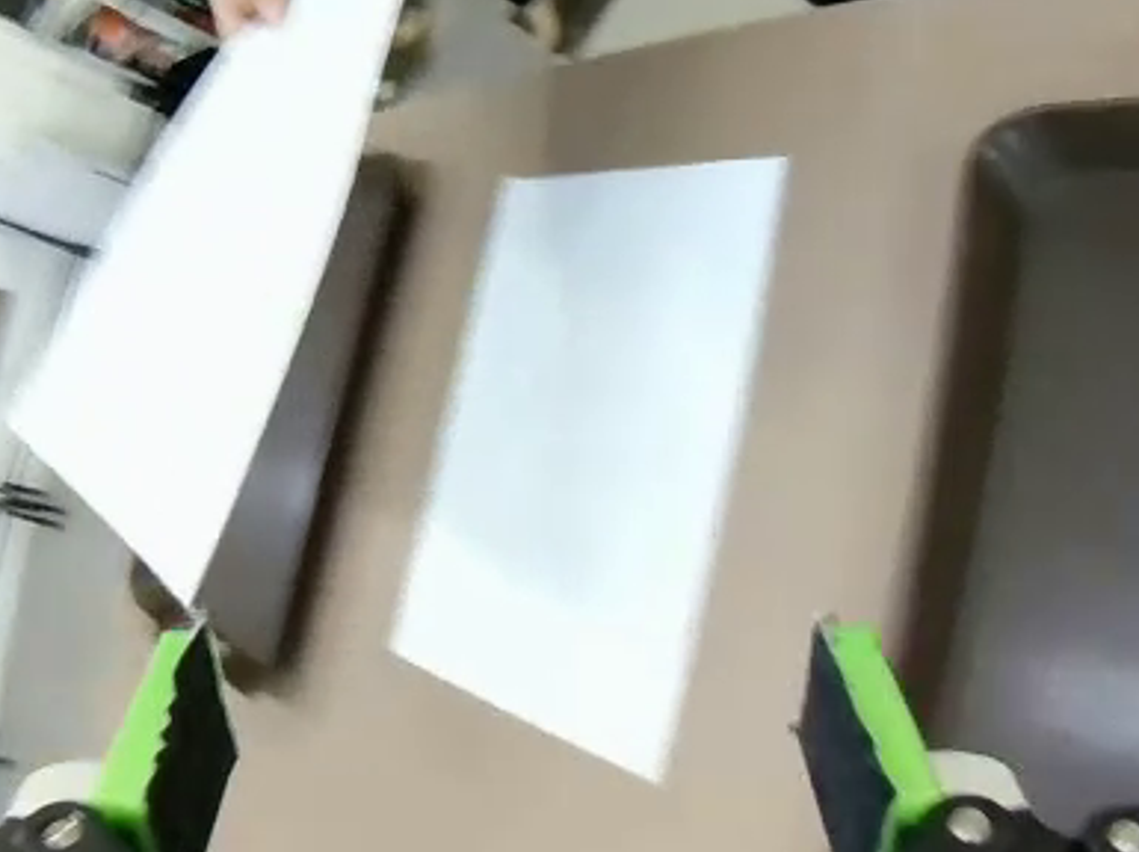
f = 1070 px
Please estimate the real-world length of the sheet located at [557, 581], taking its longest visible dimension.
[A] 181 mm [B] 295 mm
[B]

What's the z-distance of the sheet located at [557, 581] from the camera?
[A] 530 mm [B] 1517 mm [C] 897 mm
[A]

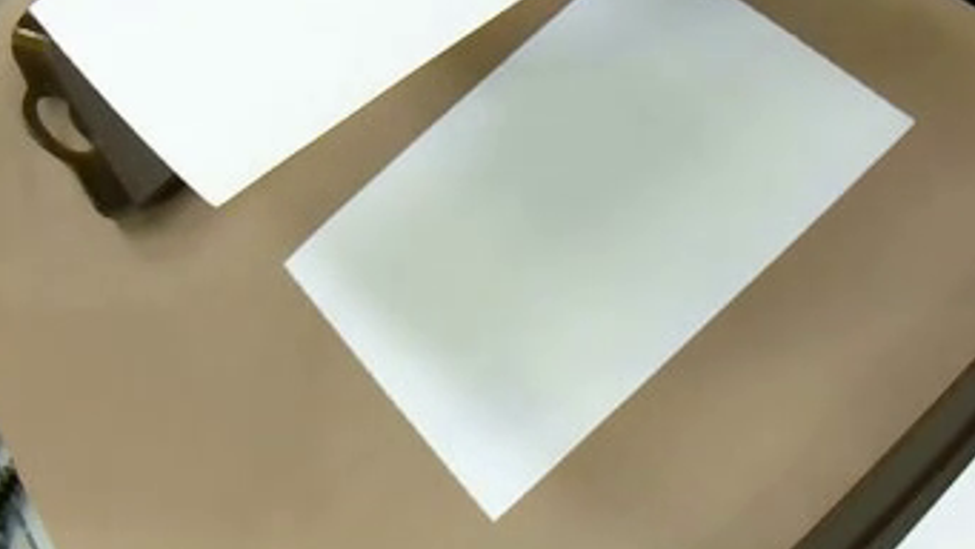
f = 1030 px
What's the z-distance of the sheet located at [558, 235] from the camera?
[A] 360 mm [B] 160 mm [C] 240 mm [D] 541 mm
[D]

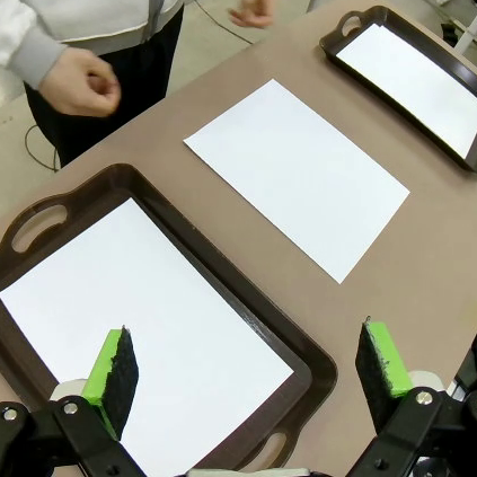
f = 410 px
What's the z-distance of the sheet located at [325, 194] from the camera?
[A] 1173 mm [B] 580 mm
[B]

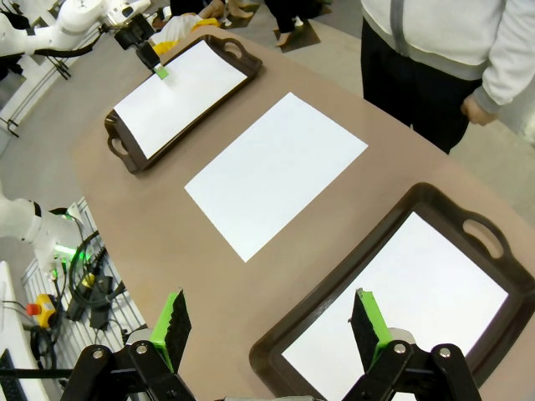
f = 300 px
What's the z-distance of the sheet located at [277, 166] from the camera?
[A] 997 mm [B] 544 mm
[B]

